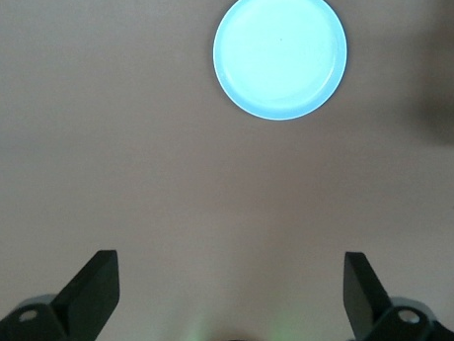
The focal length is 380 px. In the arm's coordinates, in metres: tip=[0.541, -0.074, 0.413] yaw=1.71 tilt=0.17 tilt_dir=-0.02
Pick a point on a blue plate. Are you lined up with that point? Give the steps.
Blue plate: pixel (280, 51)
Where the gripper would land: (255, 99)
Offset right in the image ≈ 0.038 m
Offset up in the image ≈ 0.067 m
Image right, in the arm's axes = (cos(yaw), sin(yaw)) = (cos(1.71), sin(1.71)) = (-0.139, 0.990)
Image up, in the arm's axes = (-sin(yaw), cos(yaw)) = (-0.990, -0.139)
Move = offset right × image right + offset up × image up = 0.038 × (-0.139, 0.990) + 0.067 × (-0.990, -0.139) = (-0.072, 0.028) m
New position = tip + move = (0.541, -0.074) + (-0.072, 0.028) = (0.469, -0.046) m
Distance to move = √((-0.072)² + 0.028²) = 0.077 m
Lined up (within 0.02 m)? 0.077 ≥ 0.02, so no
